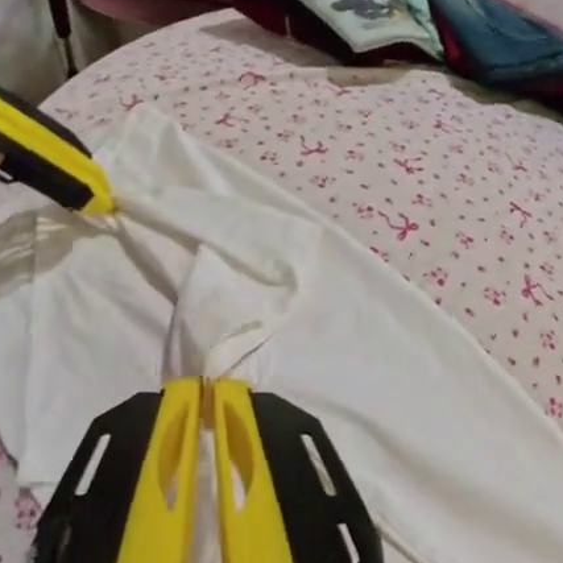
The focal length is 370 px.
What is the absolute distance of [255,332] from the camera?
0.649 feet

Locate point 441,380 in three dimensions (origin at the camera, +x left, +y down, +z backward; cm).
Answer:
(-9.3, 5.1, -20.0)

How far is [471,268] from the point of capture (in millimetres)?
251

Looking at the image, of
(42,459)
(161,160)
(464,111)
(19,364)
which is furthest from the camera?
(464,111)

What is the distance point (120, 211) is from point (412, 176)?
0.226 meters

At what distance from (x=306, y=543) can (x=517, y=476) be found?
180 millimetres

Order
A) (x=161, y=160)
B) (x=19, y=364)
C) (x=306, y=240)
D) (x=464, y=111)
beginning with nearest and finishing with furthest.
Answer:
(x=19, y=364) → (x=306, y=240) → (x=161, y=160) → (x=464, y=111)

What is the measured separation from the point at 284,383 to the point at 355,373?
0.131ft

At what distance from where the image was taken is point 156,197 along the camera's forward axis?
0.259 m

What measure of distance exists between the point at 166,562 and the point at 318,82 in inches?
16.92

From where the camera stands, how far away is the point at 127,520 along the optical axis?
0.058 metres

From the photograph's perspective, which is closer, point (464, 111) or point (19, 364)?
point (19, 364)

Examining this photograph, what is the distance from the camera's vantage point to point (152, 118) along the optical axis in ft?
1.082

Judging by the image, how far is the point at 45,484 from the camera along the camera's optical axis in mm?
143

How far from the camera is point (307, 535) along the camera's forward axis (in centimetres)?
6.2

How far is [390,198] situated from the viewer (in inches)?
11.07

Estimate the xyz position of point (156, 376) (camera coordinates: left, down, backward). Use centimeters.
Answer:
(6.6, 4.9, -18.4)

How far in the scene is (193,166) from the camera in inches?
11.28

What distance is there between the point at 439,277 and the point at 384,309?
52 millimetres

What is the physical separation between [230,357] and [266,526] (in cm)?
12.2

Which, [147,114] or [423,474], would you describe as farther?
[147,114]

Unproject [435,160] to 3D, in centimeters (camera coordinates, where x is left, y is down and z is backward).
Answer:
(-13.6, -11.1, -31.9)
